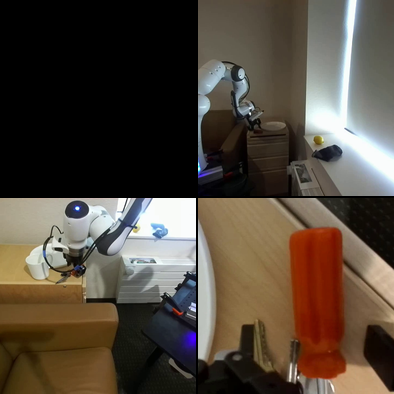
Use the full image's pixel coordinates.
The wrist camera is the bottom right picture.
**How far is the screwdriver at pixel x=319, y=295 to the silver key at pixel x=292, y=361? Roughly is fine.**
approx. 51 mm

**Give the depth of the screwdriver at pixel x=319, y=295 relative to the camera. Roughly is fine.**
approx. 155 mm

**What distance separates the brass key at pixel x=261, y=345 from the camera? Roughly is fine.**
approx. 181 mm

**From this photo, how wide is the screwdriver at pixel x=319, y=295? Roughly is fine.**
approx. 30 mm

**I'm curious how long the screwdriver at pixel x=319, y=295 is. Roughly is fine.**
approx. 89 mm

